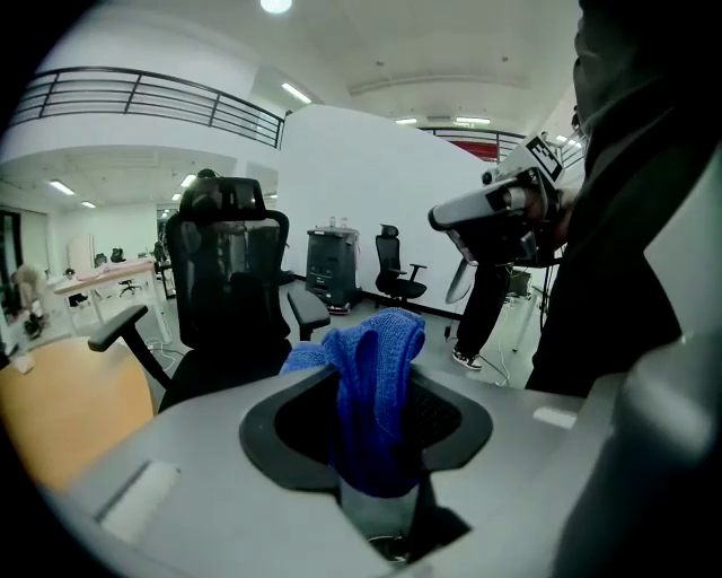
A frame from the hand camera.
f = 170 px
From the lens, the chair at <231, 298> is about 0.576 metres away.
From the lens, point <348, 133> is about 2.211 metres away.
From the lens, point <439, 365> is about 1.355 metres away.
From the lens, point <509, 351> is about 1.478 metres away.
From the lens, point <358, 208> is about 2.443 metres away.
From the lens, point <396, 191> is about 2.166 metres away.
